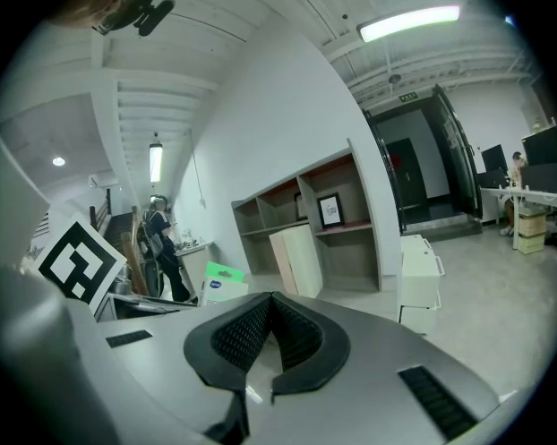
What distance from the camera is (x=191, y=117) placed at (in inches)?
55.10

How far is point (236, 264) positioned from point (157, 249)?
0.819 m

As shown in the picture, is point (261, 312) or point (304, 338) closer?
point (304, 338)

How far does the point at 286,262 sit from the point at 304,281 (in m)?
0.102

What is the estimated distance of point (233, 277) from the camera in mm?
199

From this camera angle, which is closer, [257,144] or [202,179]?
[257,144]

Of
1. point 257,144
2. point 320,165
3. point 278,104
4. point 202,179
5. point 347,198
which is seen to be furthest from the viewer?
point 202,179

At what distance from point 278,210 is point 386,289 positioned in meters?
0.660

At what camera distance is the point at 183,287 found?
135.0 cm

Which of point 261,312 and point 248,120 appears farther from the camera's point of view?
point 248,120

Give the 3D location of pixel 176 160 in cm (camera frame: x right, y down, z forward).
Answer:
(-194.5, -119.9, 211.7)

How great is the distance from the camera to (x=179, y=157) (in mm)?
2063

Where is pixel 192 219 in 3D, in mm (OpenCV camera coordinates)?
(-1379, -48, 1974)

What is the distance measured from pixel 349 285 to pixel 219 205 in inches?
49.69

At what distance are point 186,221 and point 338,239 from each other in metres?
2.628

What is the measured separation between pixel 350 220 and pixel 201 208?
1.741 metres

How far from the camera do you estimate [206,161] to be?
4.394 ft

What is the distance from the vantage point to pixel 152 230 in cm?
104.0

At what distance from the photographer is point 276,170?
30.07 inches

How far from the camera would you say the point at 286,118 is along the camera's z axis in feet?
2.112

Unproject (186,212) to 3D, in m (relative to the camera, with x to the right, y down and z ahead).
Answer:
(-1.651, -0.184, 2.165)

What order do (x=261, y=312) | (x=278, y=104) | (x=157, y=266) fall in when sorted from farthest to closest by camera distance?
(x=157, y=266) > (x=278, y=104) > (x=261, y=312)

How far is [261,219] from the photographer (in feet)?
3.056
